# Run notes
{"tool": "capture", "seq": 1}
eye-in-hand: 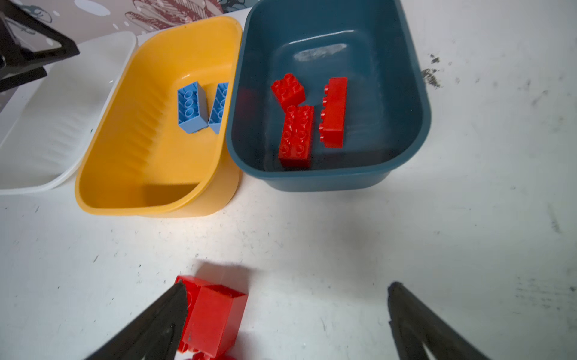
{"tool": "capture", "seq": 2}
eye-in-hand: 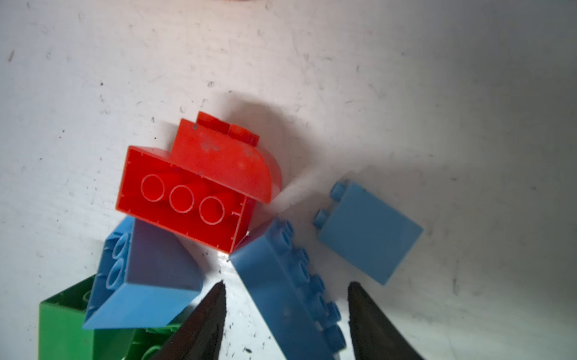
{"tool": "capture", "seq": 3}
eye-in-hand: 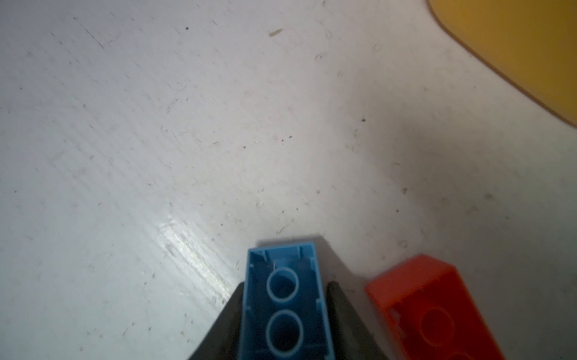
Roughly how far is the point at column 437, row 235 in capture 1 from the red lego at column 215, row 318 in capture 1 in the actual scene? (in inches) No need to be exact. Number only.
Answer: 8
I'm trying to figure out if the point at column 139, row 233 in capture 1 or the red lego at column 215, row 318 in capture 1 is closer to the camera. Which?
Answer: red lego at column 215, row 318 in capture 1
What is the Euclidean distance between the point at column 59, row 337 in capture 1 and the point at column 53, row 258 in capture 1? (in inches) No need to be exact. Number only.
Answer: 4
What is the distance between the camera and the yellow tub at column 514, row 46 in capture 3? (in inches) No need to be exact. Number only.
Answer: 4
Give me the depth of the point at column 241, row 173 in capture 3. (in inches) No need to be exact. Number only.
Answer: 4
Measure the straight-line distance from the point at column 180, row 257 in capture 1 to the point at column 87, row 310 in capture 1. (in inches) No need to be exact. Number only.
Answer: 5
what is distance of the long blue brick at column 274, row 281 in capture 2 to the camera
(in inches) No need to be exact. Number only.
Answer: 3
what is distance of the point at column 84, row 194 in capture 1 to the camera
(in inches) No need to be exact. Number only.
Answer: 8
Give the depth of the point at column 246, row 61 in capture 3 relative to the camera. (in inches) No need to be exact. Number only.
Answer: 4
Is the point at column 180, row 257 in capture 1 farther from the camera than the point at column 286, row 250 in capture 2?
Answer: Yes.
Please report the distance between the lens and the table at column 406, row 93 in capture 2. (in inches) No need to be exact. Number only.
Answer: 4
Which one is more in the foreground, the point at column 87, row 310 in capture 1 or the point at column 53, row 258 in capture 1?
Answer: point at column 87, row 310 in capture 1
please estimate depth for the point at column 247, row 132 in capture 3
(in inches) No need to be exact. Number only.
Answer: 4
